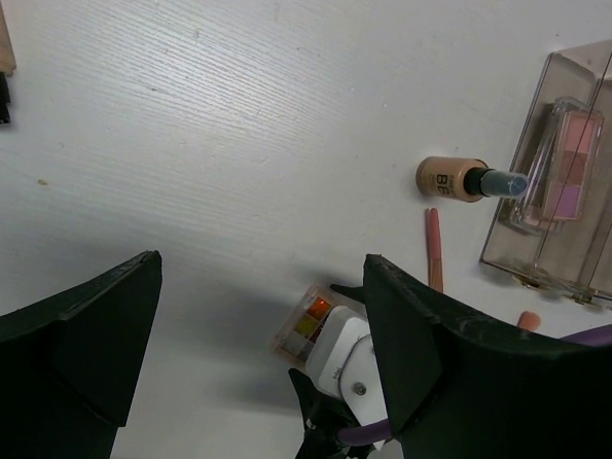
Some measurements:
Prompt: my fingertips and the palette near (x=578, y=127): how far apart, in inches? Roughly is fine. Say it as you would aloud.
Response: Fifteen inches

